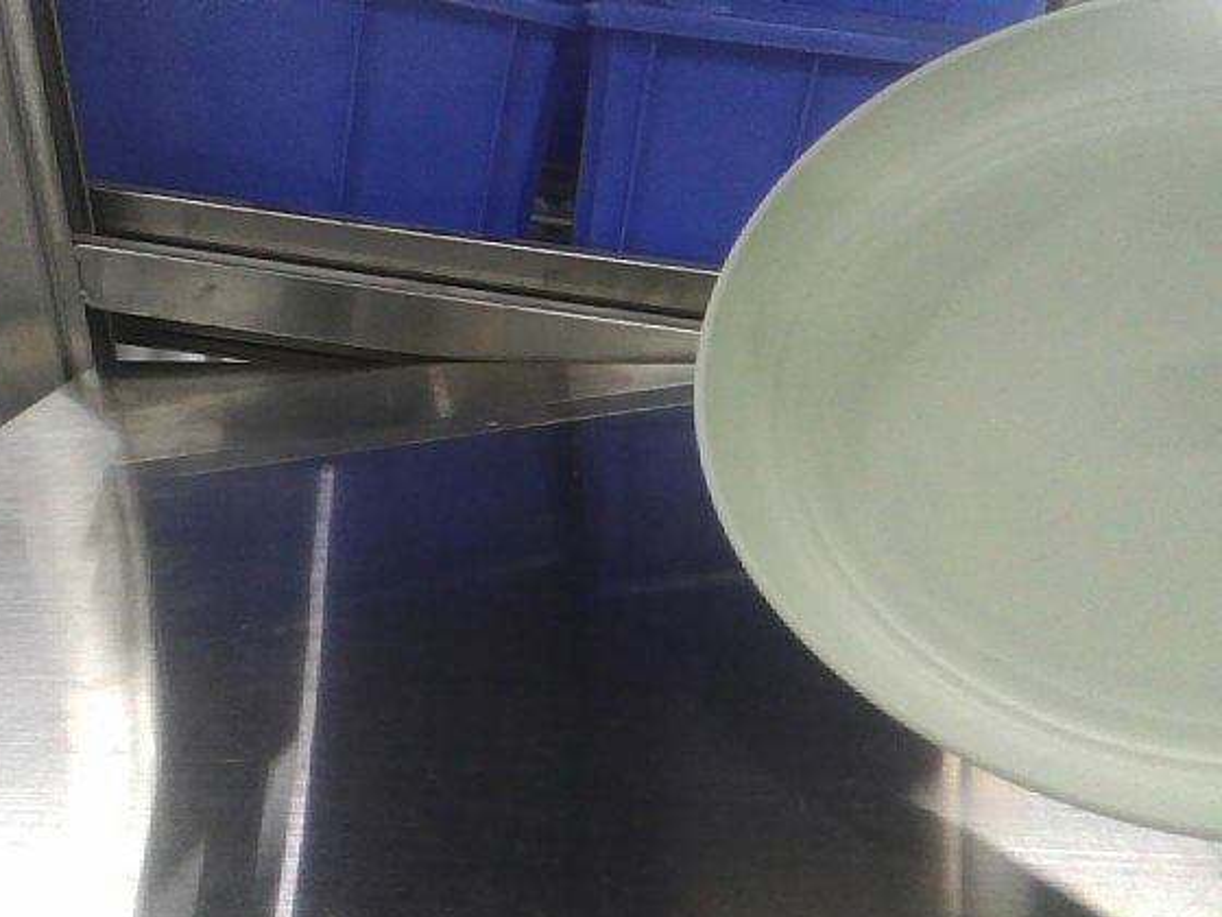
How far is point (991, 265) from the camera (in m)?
0.296
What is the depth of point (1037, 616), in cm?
24.4
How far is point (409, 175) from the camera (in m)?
0.760
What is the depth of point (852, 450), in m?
0.282
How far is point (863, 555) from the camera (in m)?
0.266
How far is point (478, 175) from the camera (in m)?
0.760
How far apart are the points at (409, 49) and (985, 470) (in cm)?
58.9
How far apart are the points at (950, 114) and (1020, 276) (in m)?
0.055
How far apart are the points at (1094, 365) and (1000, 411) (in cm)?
2.5
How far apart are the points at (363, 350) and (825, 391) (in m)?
0.423
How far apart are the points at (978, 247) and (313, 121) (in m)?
0.553
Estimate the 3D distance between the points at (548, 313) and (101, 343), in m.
0.297
